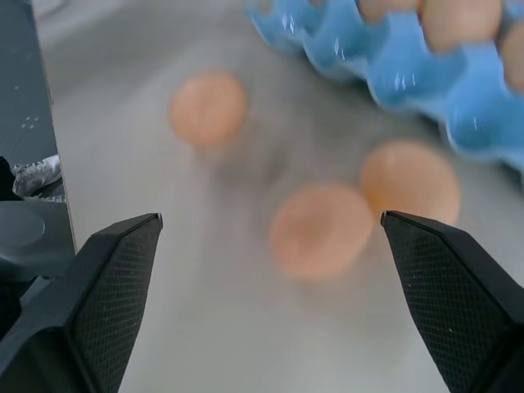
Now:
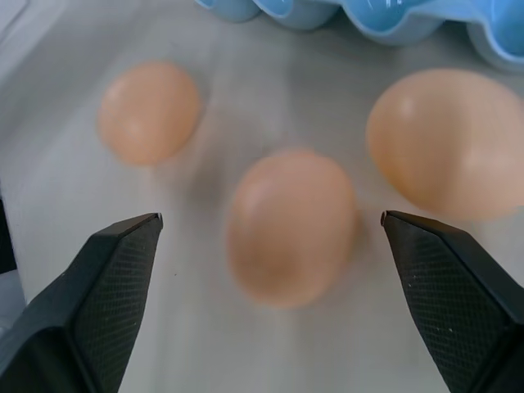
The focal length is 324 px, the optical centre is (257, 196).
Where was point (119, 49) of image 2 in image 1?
[179, 43]
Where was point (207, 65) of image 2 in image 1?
[252, 82]
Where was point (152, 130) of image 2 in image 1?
[211, 124]
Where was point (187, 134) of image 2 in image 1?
[231, 133]
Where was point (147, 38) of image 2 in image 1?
[205, 42]
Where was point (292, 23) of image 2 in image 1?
[328, 76]
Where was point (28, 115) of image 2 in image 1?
[84, 72]
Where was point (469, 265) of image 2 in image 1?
on the gripper
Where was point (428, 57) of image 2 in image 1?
[412, 130]
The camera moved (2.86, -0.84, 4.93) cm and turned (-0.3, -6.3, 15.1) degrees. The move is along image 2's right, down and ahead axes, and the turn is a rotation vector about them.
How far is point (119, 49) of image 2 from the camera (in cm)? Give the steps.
Match in image 1: (179, 43)
Lens distortion: small
Without the rotation = (179, 43) rotated by (0.3, 6.3, -15.1) degrees = (179, 65)
Disparity in x = 179 − 119 = 60 px
Pixels from centre = 179 − 257 = -78 px
Depth = (focal length × move right − pixels from centre × move ahead) / disparity = (324 × 2.86 − (-78) × 4.93) / 60 = (926.64 − (-384.54)) / 60 = 1311.18 / 60 = 21.9 cm
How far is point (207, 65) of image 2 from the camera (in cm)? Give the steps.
Match in image 1: (252, 82)
Lens distortion: small
Without the rotation = (252, 82) rotated by (0.3, 6.3, -15.1) degrees = (257, 81)
Disparity in x = 257 − 207 = 50 px
Pixels from centre = 257 − 257 = 0 px
Depth = (focal length × move right − pixels from centre × move ahead) / disparity = (324 × 2.86 − 0 × 4.93) / 50 = (926.64 − 0) / 50 = 926.64 / 50 = 18.5 cm
